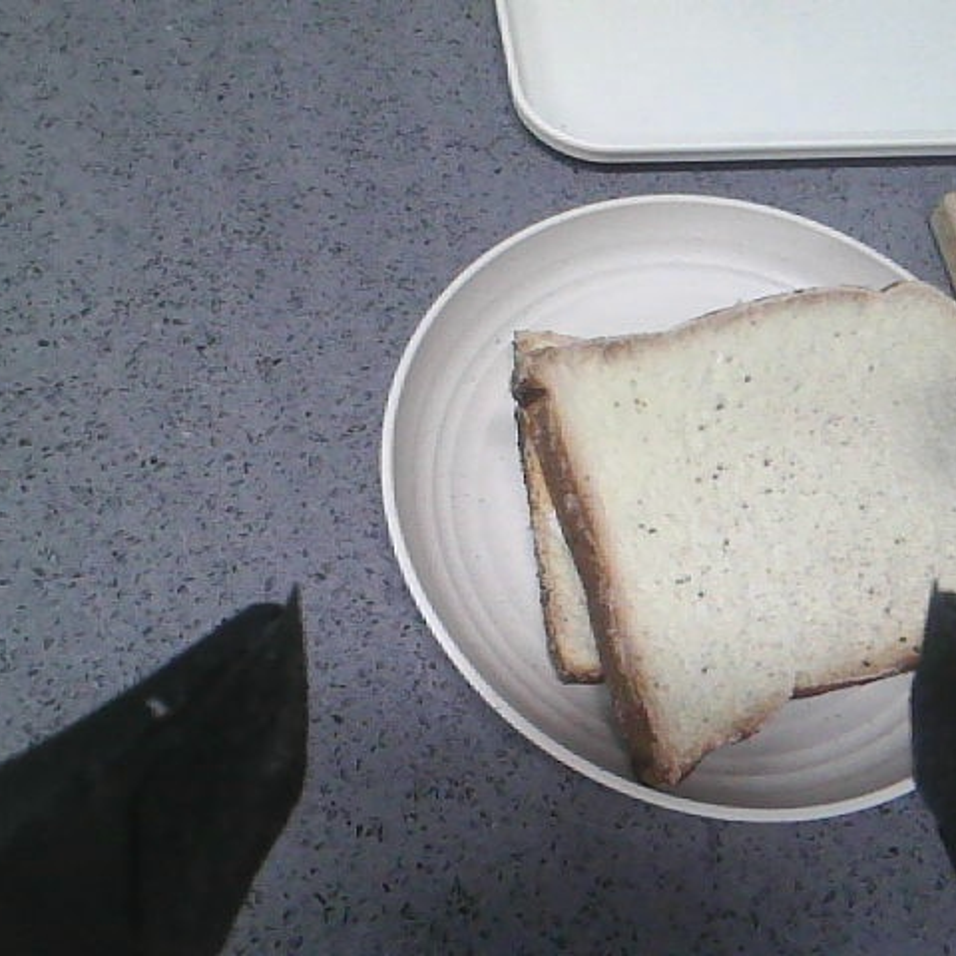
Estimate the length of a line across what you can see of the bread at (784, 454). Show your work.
Real size ≈ 10.3 cm
Opposite edges: (735, 306), (859, 681)
Size in the image = √((859 - 735)² + (681 - 306)²) = 395 px
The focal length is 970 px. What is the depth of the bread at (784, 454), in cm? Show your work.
Distance = focal length × real size / size in the image = 970 × 10.3 / 395 = 25.3 cm
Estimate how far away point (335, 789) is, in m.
0.249
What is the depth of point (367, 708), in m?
0.261
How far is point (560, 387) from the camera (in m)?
0.248
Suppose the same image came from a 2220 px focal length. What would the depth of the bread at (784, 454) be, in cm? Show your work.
Distance = focal length × real size / size in the image = 2220 × 10.3 / 395 = 57.9 cm
